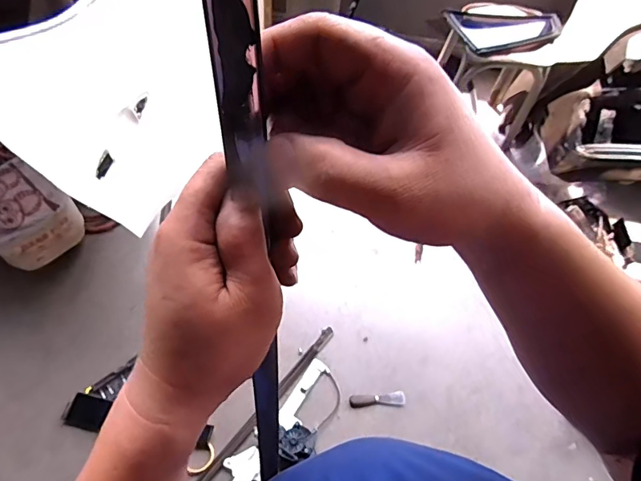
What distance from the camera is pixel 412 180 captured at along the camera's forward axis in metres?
0.197

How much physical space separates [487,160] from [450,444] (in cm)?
142.2

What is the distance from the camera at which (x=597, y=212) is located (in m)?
1.757

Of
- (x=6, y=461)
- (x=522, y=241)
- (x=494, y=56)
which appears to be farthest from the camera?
(x=494, y=56)

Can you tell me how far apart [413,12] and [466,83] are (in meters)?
0.372

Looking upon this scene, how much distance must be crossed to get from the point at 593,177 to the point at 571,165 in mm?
179

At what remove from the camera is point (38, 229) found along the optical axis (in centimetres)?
132.0

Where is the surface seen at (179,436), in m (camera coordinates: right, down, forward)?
(-0.069, 0.096, 0.221)

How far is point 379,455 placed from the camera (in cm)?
39.0

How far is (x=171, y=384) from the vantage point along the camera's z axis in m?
0.216

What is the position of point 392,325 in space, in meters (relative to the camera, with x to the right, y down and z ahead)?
(0.239, 0.289, 1.582)

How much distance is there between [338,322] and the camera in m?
1.560

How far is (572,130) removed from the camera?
5.590ft

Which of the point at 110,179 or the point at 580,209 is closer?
the point at 110,179

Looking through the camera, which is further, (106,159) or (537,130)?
(537,130)

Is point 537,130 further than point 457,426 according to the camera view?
Yes

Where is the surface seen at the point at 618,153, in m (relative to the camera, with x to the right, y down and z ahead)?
(1.031, -0.302, 1.684)

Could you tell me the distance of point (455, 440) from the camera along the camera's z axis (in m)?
1.435

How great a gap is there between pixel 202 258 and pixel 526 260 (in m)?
0.166

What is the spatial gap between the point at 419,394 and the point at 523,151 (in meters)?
1.029

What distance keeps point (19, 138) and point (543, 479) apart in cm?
155.2

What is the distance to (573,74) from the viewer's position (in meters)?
1.636

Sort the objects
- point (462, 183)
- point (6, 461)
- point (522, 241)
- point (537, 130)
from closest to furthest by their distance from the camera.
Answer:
point (462, 183), point (522, 241), point (6, 461), point (537, 130)
